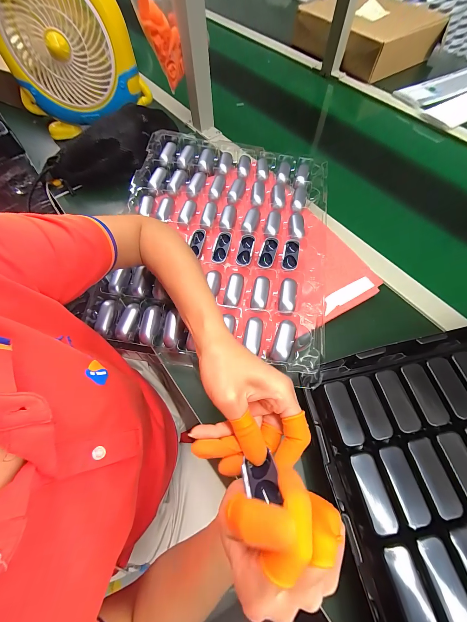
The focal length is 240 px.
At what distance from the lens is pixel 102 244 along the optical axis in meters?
0.264

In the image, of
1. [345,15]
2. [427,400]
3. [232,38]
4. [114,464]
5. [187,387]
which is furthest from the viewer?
[232,38]

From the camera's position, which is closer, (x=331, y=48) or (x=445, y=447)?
(x=445, y=447)

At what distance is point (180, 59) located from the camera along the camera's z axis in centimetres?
46.3

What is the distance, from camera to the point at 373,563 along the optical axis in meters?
0.230

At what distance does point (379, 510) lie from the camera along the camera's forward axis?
0.231m

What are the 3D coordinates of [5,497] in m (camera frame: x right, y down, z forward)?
(-0.149, 0.121, 0.160)

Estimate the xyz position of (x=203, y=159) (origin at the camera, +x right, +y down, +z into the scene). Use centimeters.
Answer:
(-5.7, -29.0, 46.9)

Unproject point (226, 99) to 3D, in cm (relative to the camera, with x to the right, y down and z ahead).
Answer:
(-1.7, -56.1, 64.9)

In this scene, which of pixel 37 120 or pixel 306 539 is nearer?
pixel 306 539

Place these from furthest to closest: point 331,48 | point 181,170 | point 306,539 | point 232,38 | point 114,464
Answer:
point 232,38 → point 331,48 → point 181,170 → point 114,464 → point 306,539

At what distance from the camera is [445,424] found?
0.255 m

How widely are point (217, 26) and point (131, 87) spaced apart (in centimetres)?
75.9

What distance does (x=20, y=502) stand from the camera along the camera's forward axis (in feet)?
0.528

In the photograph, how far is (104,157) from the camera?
0.479 meters

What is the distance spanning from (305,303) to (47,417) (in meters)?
0.288

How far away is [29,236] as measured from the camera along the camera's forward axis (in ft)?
0.702

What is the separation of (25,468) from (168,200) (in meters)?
0.399

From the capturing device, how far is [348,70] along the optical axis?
68.5 cm

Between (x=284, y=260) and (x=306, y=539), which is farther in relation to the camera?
(x=284, y=260)

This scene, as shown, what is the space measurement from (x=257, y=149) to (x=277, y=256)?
0.832 ft

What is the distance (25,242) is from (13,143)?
44.0cm

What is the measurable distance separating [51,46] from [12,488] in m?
0.702
